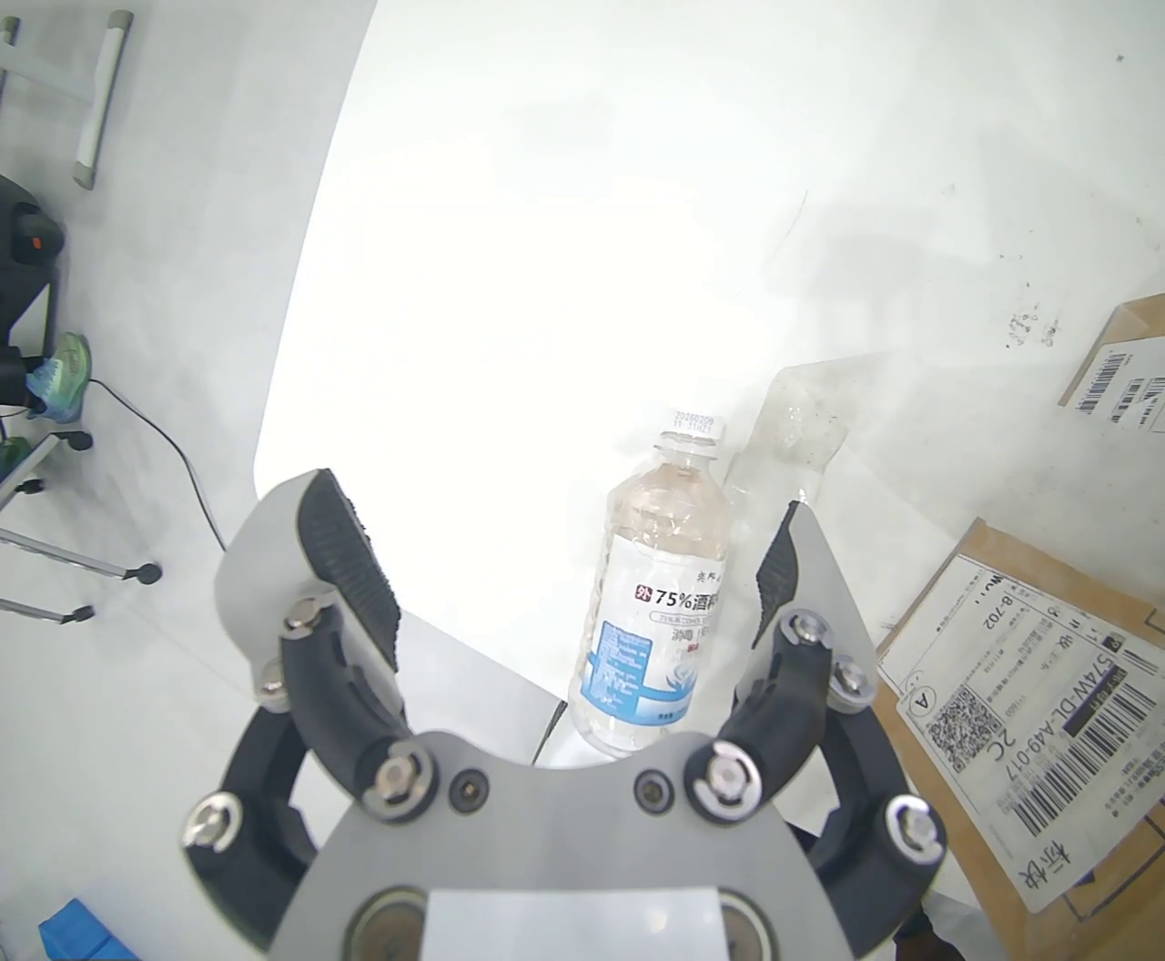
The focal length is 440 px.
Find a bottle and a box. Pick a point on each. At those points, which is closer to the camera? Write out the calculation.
Bottle: at (669, 521), depth ≈ 19.6 cm
Box: at (1021, 702), depth ≈ 14.6 cm
Compare the depths: 14.6 < 19.6
Closer: box
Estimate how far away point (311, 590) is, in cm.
8.1
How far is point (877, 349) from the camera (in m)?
0.21
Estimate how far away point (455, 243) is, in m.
0.26
